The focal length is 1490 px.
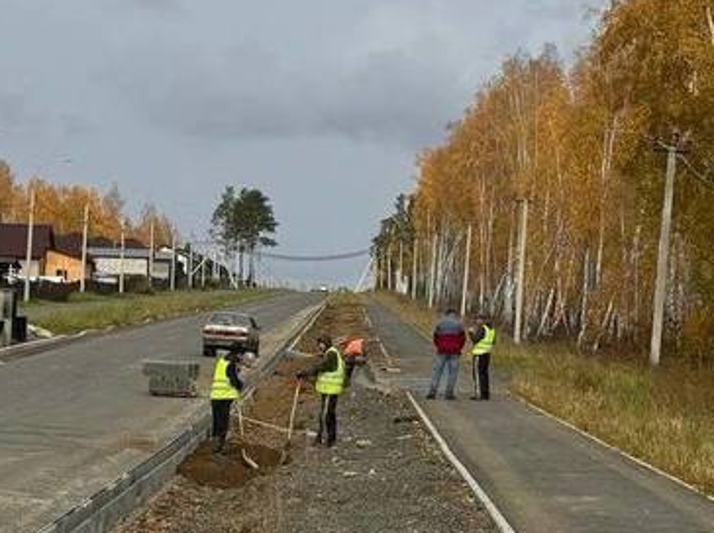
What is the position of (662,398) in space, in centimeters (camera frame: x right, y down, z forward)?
(589, 255, 2923)

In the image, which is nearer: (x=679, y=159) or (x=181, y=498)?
(x=181, y=498)

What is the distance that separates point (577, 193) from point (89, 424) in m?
37.7

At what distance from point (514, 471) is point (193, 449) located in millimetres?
4757

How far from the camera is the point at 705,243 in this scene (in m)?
37.1

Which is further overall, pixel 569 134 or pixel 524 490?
pixel 569 134

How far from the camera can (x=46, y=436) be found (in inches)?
782

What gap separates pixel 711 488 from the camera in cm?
1670

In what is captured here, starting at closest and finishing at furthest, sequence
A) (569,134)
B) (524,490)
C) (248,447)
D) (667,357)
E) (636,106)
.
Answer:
(524,490), (248,447), (636,106), (667,357), (569,134)

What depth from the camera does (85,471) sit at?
16575 millimetres

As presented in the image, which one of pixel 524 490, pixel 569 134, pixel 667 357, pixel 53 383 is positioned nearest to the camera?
pixel 524 490

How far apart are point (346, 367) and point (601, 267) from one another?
114ft

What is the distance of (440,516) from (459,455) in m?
5.80

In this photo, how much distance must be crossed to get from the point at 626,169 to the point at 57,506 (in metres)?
26.4

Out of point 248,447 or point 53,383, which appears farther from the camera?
point 53,383

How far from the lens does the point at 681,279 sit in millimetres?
48678

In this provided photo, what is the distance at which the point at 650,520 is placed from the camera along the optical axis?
14.3 metres

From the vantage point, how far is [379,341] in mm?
56593

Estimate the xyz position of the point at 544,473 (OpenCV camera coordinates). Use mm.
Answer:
(2261, 2501, 18266)

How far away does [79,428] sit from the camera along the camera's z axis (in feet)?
69.9

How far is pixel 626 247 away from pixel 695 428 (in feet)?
97.9

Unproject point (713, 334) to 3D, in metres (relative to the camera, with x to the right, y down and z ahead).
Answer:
(10.03, 1.90, 42.67)

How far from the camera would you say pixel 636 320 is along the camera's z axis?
187 feet
